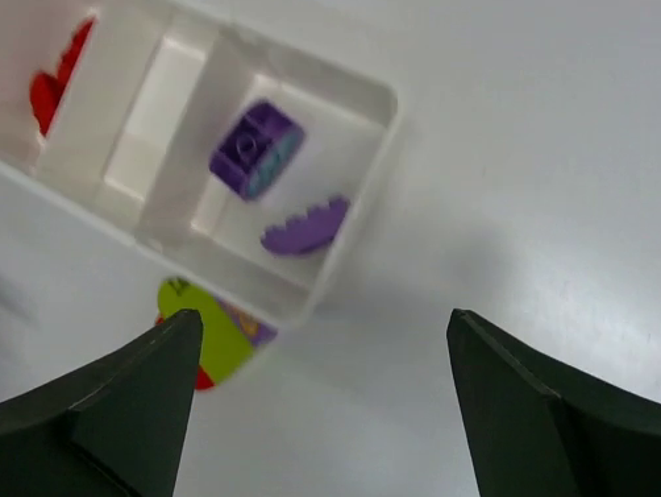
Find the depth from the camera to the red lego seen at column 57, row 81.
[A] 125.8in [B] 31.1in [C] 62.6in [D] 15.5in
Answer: D
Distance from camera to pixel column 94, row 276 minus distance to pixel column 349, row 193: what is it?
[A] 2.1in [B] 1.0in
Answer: A
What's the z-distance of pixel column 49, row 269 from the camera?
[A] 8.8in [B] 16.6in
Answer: B
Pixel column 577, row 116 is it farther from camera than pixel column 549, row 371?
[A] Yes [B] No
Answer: A
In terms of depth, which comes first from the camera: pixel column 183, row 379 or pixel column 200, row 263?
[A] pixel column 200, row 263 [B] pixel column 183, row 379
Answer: B
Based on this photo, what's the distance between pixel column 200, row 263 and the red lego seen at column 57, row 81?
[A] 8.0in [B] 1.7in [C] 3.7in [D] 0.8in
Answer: A
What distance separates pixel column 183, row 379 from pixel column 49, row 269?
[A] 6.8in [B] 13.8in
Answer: B
